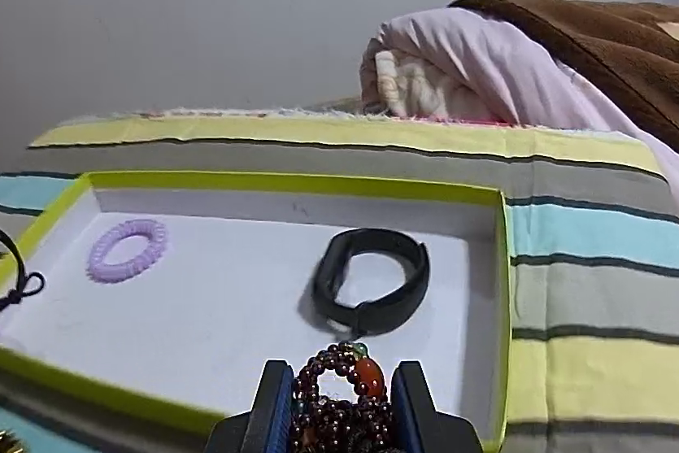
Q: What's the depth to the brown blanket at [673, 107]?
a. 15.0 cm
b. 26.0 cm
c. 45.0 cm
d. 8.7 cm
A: c. 45.0 cm
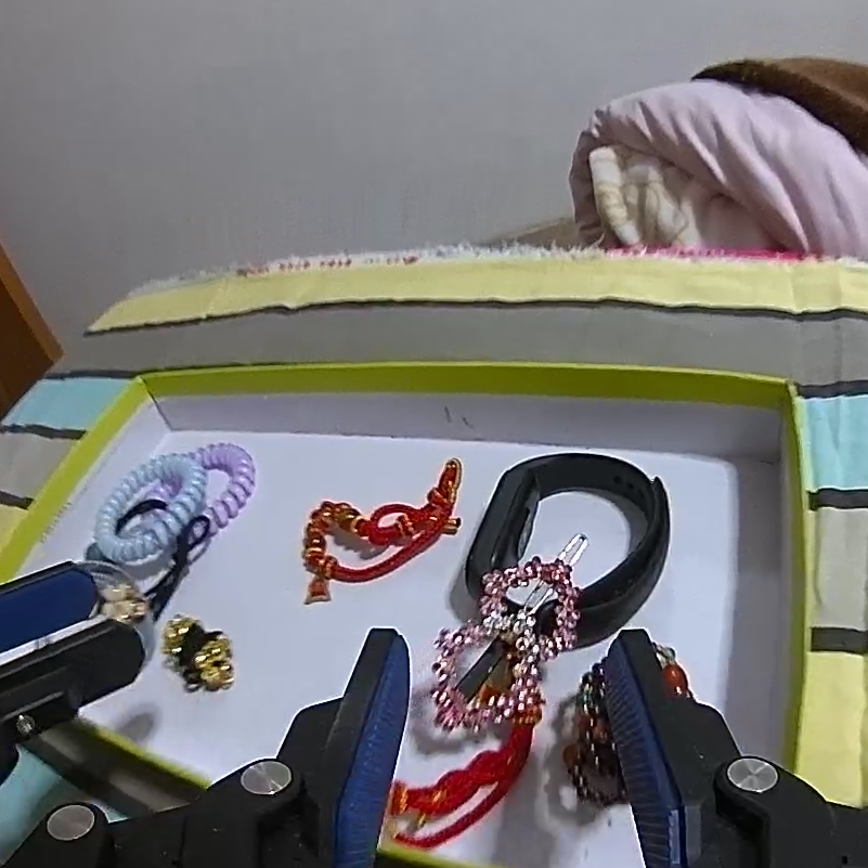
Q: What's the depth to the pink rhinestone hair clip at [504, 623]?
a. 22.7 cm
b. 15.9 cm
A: b. 15.9 cm
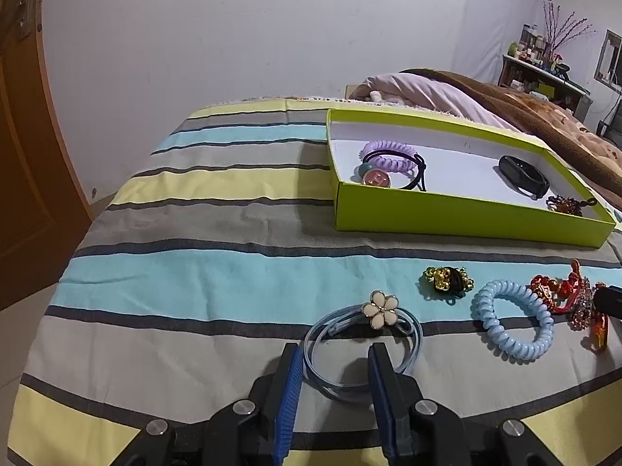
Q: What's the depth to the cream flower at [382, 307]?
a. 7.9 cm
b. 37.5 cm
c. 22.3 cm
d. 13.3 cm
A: d. 13.3 cm
